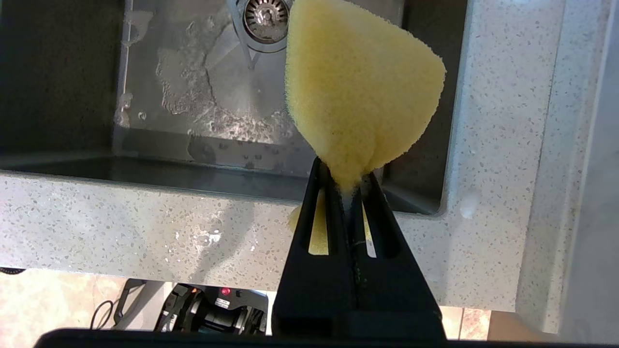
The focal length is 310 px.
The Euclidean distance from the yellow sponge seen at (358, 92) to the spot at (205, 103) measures 46.2 cm.
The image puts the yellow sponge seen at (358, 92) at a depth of 10.2 cm.
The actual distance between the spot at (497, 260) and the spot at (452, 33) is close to 27.2 cm.
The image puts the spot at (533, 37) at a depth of 34.0 cm.
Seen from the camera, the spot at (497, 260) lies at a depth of 37.1 cm.
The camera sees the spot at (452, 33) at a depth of 36.2 cm.
